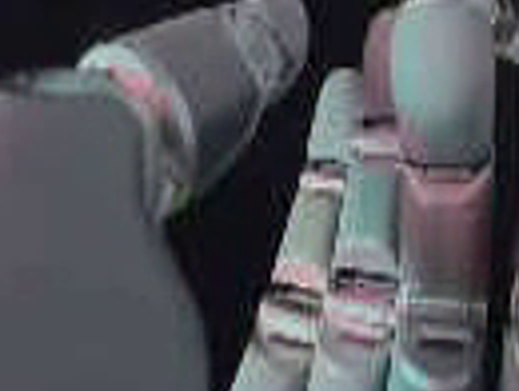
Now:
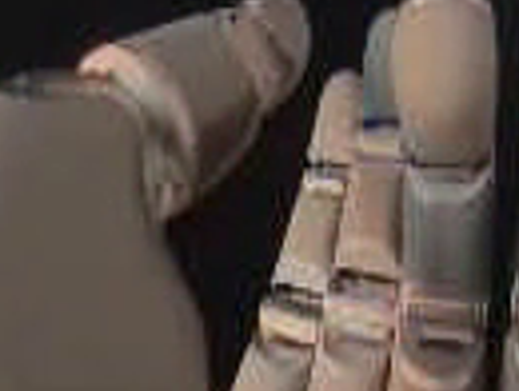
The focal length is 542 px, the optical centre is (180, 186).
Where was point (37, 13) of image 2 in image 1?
out of view
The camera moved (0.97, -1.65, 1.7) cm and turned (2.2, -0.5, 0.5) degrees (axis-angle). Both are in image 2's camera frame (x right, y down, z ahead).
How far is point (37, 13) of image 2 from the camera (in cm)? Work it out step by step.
Match in image 1: out of view, so can't triangulate
Depth by eye ≈ 106.8 cm
